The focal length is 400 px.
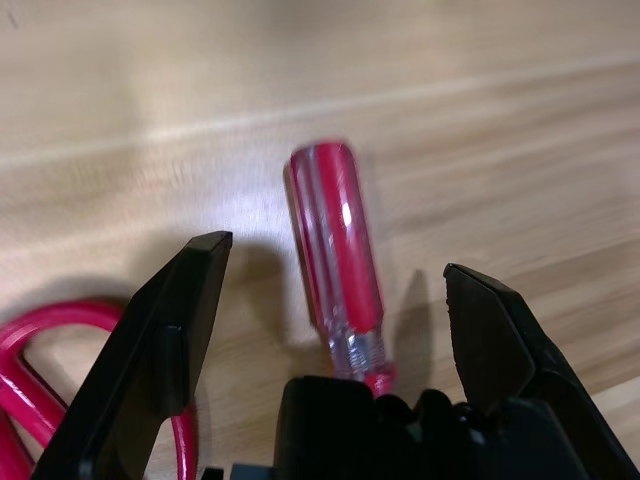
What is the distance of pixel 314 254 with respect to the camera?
122mm

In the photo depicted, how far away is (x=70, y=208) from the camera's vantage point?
12.1 centimetres

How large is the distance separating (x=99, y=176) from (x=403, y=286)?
0.106 meters

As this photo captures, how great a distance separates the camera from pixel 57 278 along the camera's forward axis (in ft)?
0.388

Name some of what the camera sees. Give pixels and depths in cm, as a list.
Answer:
- red screwdriver [342, 235]: 11.9 cm

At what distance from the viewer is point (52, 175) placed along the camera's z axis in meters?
0.120

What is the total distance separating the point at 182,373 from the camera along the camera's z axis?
0.267 ft

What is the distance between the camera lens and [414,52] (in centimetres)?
14.7

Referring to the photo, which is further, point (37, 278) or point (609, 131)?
point (609, 131)

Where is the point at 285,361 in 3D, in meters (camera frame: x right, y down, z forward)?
(-0.010, 0.039, 0.129)

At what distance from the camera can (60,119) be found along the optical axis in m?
0.122

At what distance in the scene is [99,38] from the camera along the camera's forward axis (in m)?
0.127

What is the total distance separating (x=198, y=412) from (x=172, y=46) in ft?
0.390

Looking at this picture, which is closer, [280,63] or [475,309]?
[475,309]

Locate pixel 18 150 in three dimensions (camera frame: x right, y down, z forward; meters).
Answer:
(-0.090, -0.028, 0.119)

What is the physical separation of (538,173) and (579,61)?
52 mm

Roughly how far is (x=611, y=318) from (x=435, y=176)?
9.1 centimetres
